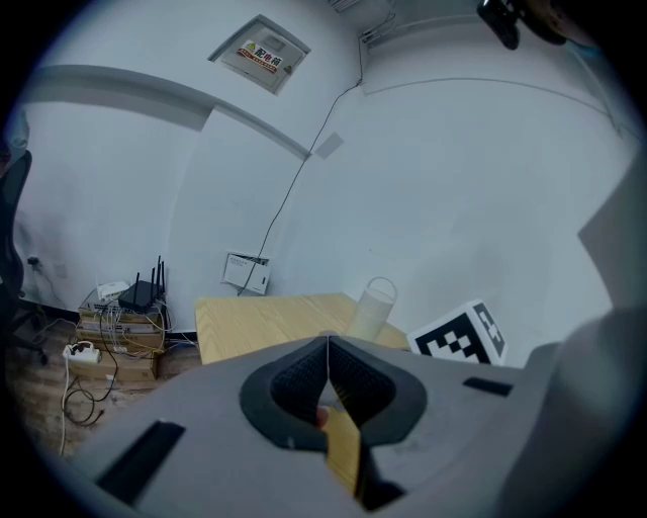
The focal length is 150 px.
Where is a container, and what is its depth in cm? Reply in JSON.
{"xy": [373, 308], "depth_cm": 23.9}
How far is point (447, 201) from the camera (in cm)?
47.1
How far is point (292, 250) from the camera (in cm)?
105.8
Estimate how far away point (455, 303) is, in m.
0.422
